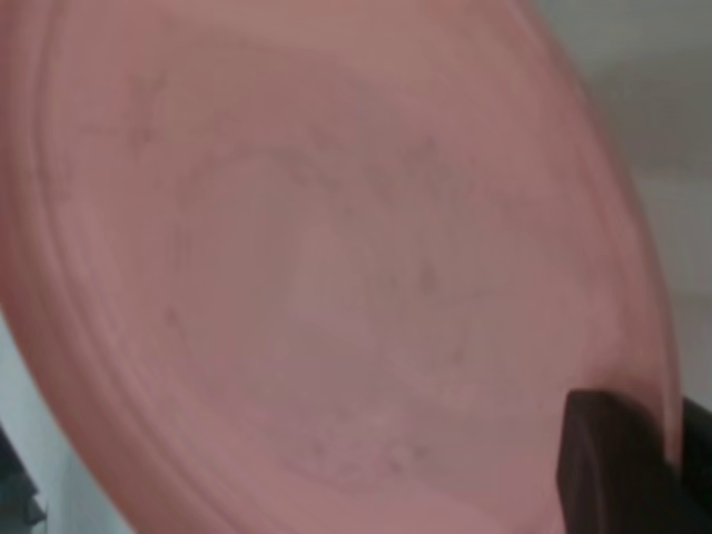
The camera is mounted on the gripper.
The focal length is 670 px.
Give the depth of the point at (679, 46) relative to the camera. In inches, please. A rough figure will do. 6
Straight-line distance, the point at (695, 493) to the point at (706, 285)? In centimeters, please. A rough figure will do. 6
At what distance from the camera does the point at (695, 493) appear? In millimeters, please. 107
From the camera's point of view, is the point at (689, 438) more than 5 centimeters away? yes
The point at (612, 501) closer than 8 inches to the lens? yes
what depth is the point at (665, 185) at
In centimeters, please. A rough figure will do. 16
